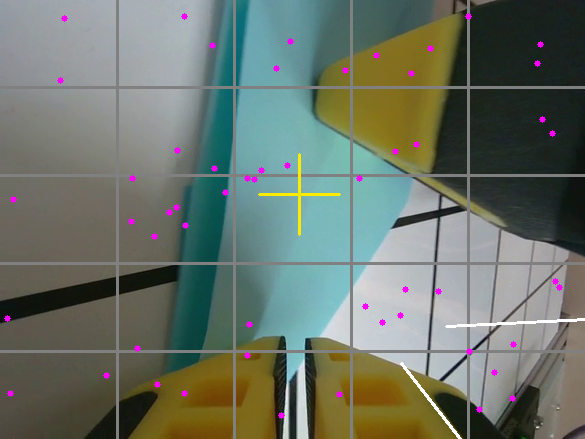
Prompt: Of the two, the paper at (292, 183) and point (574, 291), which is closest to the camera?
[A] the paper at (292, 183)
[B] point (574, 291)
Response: A

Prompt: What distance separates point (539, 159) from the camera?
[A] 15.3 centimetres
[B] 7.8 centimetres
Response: B

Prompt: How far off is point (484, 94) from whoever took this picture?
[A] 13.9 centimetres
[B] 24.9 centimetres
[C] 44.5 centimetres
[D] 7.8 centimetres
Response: D

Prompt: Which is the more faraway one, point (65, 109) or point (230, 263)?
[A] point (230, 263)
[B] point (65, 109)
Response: A

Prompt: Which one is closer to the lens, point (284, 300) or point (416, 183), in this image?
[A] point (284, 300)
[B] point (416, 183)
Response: A

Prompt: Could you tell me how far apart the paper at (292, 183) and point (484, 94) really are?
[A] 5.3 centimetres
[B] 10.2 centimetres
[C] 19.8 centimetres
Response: A

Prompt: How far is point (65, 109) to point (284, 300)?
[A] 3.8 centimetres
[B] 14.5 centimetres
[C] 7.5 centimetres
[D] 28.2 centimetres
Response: C

